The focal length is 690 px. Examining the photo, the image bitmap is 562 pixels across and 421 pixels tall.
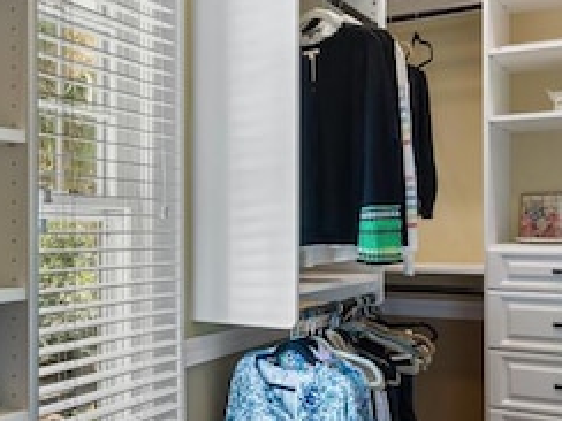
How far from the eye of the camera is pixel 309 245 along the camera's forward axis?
2.26 meters

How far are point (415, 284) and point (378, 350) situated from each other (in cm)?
93

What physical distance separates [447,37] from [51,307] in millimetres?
2342

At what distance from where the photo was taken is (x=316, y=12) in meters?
2.37

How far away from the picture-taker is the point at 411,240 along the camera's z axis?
2400 millimetres

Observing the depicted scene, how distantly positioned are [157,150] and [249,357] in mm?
727

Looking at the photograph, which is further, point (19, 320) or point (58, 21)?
point (58, 21)

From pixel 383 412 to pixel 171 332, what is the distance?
2.34 feet

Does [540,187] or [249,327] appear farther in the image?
[540,187]

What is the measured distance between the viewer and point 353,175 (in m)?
2.25

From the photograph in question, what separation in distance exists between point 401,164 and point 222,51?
68cm

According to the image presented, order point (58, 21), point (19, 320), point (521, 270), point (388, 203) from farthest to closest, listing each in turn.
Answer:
point (521, 270)
point (388, 203)
point (58, 21)
point (19, 320)

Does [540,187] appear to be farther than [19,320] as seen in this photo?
Yes

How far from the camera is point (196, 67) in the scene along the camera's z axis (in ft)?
7.27

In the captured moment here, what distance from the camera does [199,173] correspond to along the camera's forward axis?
86.7 inches

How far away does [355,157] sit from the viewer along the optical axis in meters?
2.24

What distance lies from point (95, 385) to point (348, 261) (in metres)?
1.11

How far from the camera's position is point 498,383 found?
2.65 metres

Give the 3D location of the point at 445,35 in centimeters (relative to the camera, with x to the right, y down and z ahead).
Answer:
(81, -85, 330)

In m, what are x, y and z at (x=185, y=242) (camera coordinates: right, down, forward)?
(-0.30, 0.10, 2.21)

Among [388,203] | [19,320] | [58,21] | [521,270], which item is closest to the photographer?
[19,320]

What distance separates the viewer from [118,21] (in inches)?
77.3

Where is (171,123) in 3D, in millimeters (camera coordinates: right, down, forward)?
(-329, -267, 2131)
